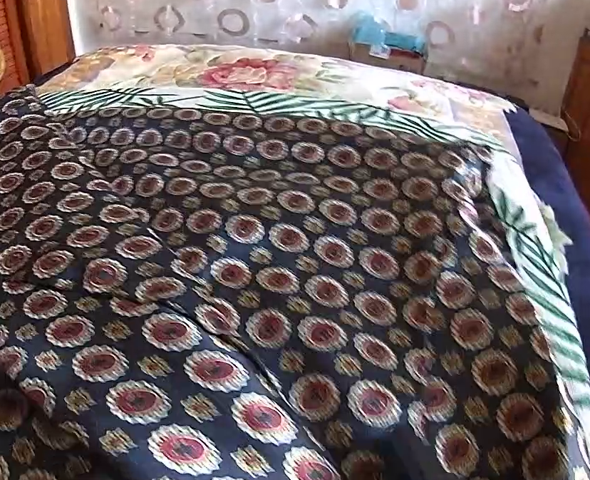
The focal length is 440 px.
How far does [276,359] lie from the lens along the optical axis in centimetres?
14.7

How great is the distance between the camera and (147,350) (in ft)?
0.415

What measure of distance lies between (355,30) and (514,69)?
72.0cm

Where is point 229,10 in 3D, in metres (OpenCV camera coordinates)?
(-0.276, -1.068, 1.823)

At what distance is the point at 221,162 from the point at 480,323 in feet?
0.503

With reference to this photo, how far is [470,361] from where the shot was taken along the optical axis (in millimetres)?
149

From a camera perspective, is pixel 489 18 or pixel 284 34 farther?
pixel 284 34

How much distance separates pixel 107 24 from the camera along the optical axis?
1930 millimetres

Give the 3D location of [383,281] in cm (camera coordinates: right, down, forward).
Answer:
(3.7, 1.7, 18.3)

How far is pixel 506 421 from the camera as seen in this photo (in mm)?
127

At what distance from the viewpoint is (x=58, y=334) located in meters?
0.127

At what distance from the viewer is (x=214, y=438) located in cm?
10.8

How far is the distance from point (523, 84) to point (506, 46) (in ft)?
0.633

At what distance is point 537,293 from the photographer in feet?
0.614

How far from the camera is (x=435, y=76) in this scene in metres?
1.816

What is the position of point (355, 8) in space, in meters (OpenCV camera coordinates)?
(0.268, -1.021, 1.729)

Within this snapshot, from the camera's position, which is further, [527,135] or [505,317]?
[527,135]

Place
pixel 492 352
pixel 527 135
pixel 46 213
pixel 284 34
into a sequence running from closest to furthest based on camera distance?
pixel 492 352, pixel 46 213, pixel 527 135, pixel 284 34

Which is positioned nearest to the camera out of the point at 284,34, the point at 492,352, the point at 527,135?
the point at 492,352

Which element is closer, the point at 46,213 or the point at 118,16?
the point at 46,213

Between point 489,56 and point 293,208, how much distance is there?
1.897 metres

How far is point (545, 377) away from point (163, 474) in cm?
12.7

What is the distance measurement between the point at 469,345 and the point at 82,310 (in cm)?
14.0
